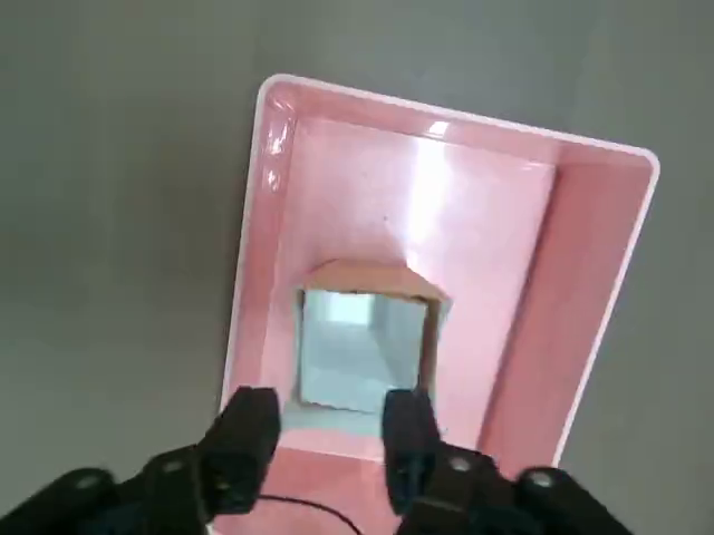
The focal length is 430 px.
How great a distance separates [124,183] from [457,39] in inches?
11.32

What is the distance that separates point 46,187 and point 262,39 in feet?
0.70

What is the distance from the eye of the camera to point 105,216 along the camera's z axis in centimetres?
35.4

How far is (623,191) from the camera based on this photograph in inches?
10.98

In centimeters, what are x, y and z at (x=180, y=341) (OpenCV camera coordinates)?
(-16.0, 6.2, 38.3)

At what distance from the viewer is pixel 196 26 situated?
0.32m

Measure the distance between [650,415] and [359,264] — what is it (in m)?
0.32

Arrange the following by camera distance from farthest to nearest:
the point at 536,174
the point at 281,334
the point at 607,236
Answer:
the point at 281,334, the point at 536,174, the point at 607,236

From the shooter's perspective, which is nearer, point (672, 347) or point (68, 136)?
point (68, 136)

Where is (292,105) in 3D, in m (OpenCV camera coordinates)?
(-0.046, -0.115, 0.295)

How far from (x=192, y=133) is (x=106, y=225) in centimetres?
10.7

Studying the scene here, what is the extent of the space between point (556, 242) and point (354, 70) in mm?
210

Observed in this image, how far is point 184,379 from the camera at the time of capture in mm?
392

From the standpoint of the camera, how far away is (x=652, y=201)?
1.193ft

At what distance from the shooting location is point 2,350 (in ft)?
1.25

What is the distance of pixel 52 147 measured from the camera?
34.0 centimetres

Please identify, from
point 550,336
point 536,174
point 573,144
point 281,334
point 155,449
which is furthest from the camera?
point 155,449

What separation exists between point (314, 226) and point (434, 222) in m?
0.10

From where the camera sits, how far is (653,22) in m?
0.33

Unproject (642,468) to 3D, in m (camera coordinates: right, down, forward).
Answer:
(0.283, 0.198, 0.430)

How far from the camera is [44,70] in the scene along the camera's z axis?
32.6 centimetres

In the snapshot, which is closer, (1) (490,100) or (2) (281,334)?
(1) (490,100)

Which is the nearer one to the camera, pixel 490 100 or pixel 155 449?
pixel 490 100
